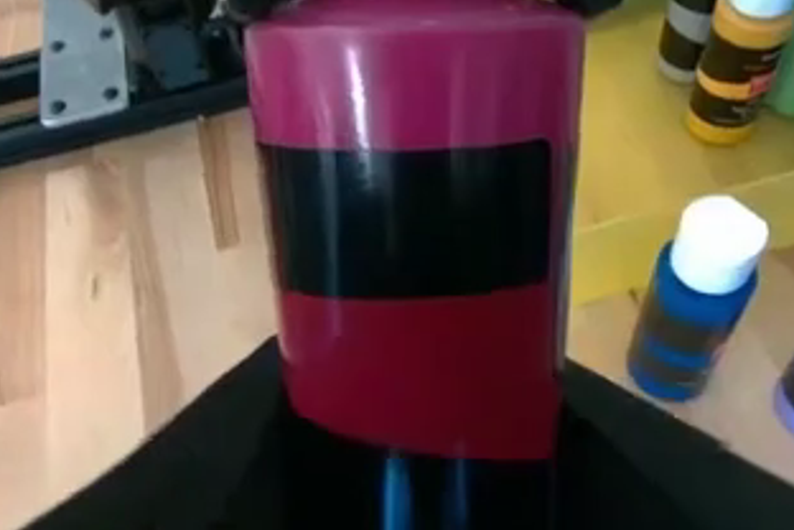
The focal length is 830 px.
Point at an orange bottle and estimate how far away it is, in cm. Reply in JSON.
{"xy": [754, 19], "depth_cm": 35.6}
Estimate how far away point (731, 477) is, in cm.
6.9
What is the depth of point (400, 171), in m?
0.072
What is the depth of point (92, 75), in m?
0.469
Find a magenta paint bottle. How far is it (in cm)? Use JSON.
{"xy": [416, 67], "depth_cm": 6.9}
